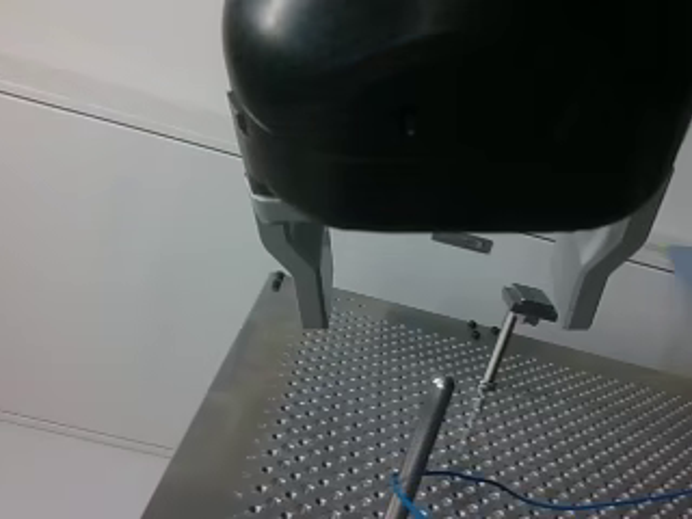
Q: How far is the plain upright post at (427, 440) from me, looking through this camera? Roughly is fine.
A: About 31 centimetres
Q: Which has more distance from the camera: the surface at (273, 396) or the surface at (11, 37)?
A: The surface at (11, 37)
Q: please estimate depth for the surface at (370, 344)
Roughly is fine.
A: About 68 centimetres
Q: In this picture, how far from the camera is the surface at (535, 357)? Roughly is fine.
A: About 75 centimetres
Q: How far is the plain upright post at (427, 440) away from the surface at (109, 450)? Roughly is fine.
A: About 129 centimetres
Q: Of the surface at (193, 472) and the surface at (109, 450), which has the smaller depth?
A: The surface at (193, 472)
